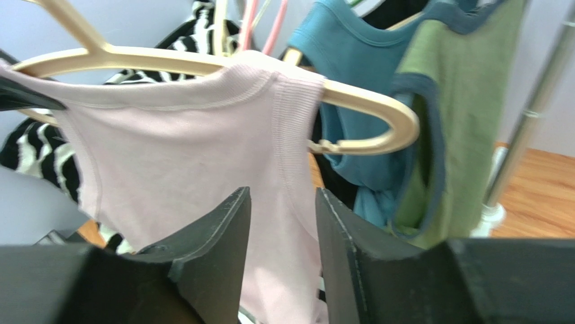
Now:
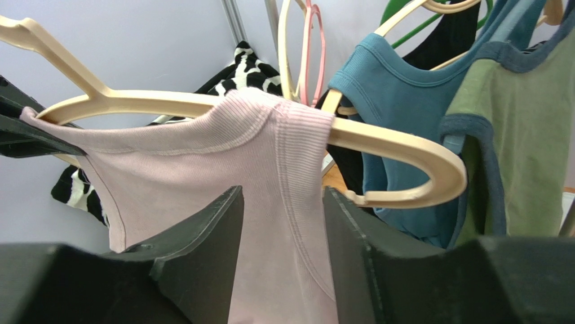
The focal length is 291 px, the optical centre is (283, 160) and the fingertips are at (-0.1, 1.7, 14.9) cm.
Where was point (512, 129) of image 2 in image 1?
[455, 88]
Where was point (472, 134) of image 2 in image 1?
[419, 93]
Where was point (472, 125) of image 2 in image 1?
[419, 84]
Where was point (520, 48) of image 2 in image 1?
[464, 10]
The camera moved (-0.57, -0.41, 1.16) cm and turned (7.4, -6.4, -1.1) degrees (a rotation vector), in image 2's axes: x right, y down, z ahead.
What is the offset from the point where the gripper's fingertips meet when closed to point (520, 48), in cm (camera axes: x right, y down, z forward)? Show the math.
Match in image 1: (464, 10)
Lens distortion: small
Without the rotation = (464, 10) rotated by (-7.4, 6.4, 1.1) degrees = (503, 49)
Shift in x = 503 - 520 = -17 px
Pixels from centre = 503 - 283 = 220 px
Depth = (focal length · move right - pixels from centre · move ahead) / shift = (291 · (-0.57) - 220 · 1.16) / (-17) = (-165.87 - 255.2) / (-17) = -421.07 / (-17) = 24.8 cm
Right of the camera ≈ 20.5 cm
Down from the camera ≈ -9.7 cm
Offset = (right, down, depth) - fingertips = (20.5, -9.7, 24.8) - (-0.1, 1.7, 14.9) = (20.6, -11.4, 9.9) cm
Between the fingers? no
